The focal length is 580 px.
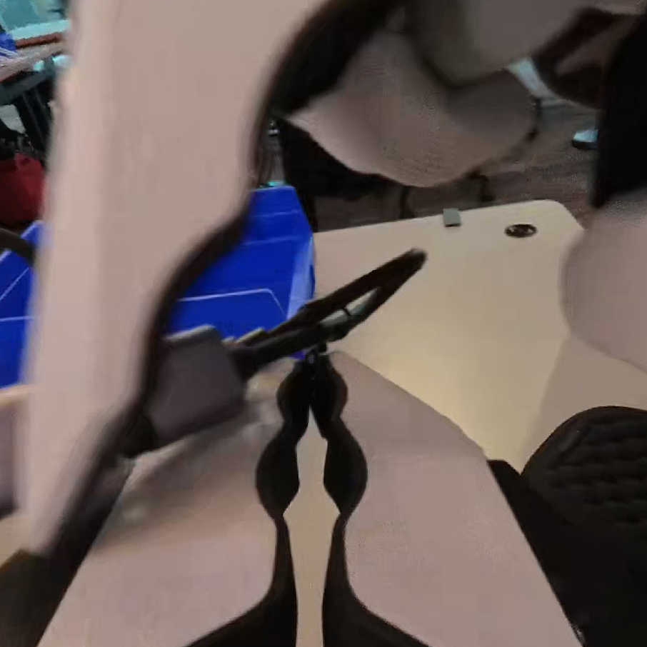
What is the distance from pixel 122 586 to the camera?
0.068m

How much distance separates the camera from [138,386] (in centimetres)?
6.2

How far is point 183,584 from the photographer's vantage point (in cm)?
6.8

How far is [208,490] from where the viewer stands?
0.084m

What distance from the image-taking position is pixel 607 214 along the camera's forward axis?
11.9 centimetres

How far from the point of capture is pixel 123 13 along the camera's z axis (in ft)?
0.203

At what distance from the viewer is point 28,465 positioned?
66mm

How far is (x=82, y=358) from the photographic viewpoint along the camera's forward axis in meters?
0.062

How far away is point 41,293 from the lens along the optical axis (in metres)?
0.065
